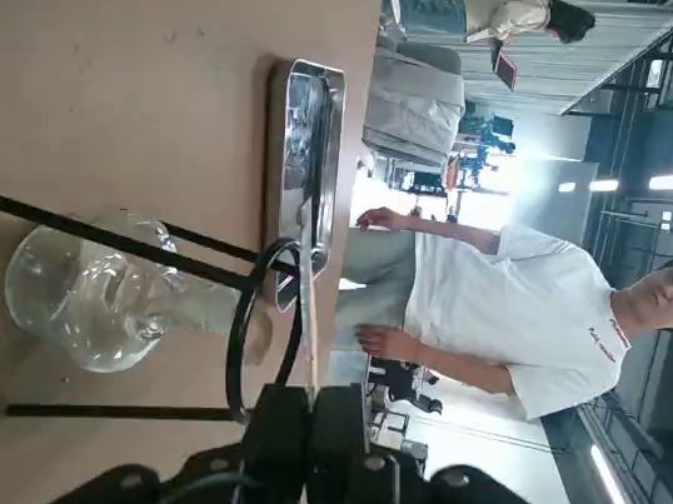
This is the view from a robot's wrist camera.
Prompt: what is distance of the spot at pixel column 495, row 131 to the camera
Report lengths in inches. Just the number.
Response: 224.5

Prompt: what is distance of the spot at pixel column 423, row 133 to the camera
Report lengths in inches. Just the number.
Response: 66.8

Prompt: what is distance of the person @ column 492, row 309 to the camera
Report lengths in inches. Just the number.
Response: 45.6

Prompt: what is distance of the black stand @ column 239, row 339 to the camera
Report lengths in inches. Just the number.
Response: 6.8

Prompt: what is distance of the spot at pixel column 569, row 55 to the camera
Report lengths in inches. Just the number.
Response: 174.3

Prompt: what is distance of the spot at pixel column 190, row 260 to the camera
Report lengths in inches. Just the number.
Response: 7.1

